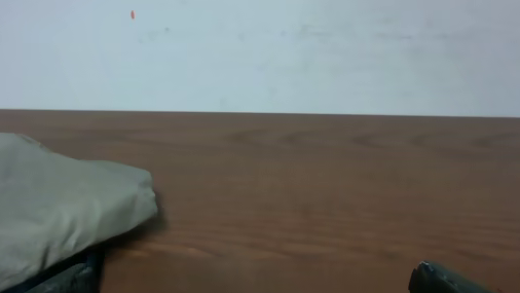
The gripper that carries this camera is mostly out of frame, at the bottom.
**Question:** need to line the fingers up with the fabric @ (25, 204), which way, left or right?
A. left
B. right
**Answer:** A

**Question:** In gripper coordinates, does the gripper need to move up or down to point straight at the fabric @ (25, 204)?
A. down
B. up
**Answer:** A

